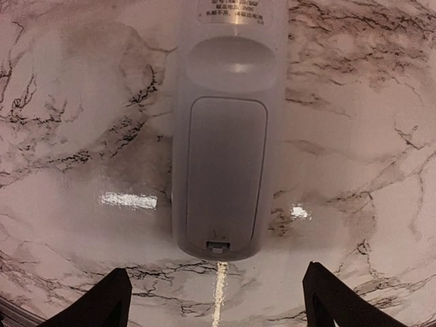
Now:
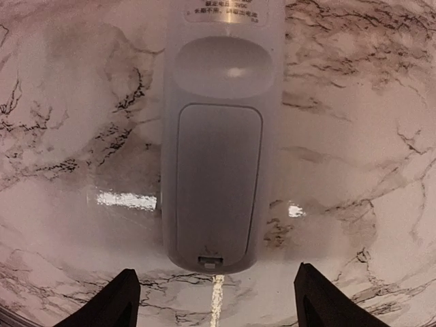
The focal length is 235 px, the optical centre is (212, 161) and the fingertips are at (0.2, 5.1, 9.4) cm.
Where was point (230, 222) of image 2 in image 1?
[238, 207]
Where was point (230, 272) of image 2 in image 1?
[236, 259]
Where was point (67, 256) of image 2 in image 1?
[76, 247]
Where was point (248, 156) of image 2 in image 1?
[254, 146]
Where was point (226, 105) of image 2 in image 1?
[234, 98]
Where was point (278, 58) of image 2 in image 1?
[281, 57]
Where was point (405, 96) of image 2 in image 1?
[402, 93]
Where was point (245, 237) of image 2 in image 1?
[251, 223]
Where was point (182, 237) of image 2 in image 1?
[193, 221]
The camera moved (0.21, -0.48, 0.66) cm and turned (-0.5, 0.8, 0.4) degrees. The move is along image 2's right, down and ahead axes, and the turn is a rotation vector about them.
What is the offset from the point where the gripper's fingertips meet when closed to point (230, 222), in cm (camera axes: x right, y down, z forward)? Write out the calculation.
In image 1: (238, 207)
Lens distortion: too large to triangulate
Depth by eye ≈ 8.3 cm
Right of the camera = (x − centre x) × depth ÷ focal length = (230 − 212) × 8.3 ÷ 235 = 0.6 cm
Down from the camera = (y − centre y) × depth ÷ focal length = (222 − 161) × 8.3 ÷ 235 = 2.2 cm
From the fingertips = (right, down, depth) − fingertips = (0.6, 2.2, 8.3) − (0.2, 5.1, 9.4) = (0.4, -2.9, -1.1) cm
If I closed now, would that point be between the fingertips? no
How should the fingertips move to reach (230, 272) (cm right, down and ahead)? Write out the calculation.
In image 1: (236, 259)
Lens distortion: too large to triangulate
Depth by eye ≈ 9.1 cm
Right of the camera ≈ 0.8 cm
Down from the camera ≈ 4.7 cm
From the fingertips = (right, down, depth) − fingertips = (0.8, 4.7, 9.1) − (0.2, 5.1, 9.4) = (0.6, -0.4, -0.3) cm
If I closed now, would that point be between the fingertips? yes
